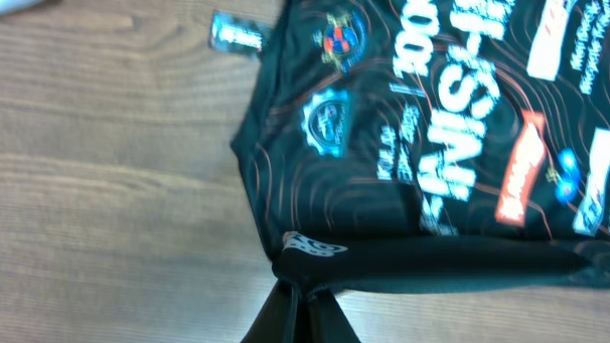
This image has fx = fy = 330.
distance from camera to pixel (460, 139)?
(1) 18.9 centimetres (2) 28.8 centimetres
2
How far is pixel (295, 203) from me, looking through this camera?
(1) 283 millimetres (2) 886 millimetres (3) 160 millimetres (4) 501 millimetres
1
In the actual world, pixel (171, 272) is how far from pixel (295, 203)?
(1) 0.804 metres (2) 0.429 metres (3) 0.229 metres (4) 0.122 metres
4
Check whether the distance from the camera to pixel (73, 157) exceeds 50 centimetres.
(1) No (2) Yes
1
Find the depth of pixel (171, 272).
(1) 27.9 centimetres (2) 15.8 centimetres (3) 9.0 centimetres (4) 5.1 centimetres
1
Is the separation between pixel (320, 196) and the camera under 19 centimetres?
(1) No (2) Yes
1
